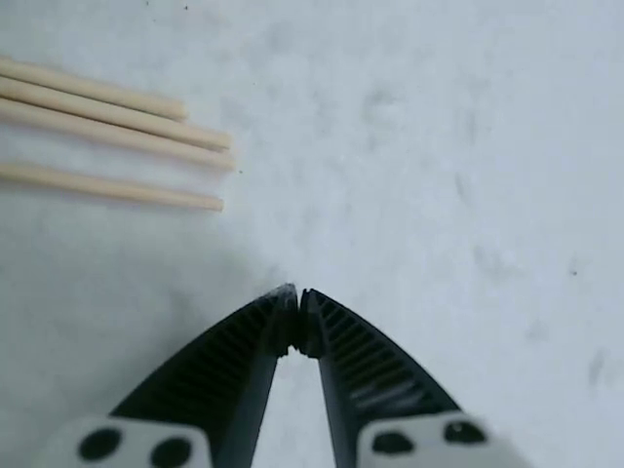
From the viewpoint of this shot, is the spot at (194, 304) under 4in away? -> no
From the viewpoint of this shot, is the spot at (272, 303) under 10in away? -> yes
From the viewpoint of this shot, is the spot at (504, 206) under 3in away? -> no
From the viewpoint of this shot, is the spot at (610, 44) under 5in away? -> no
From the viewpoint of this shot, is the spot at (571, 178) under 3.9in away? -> no
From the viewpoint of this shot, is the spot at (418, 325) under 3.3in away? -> no
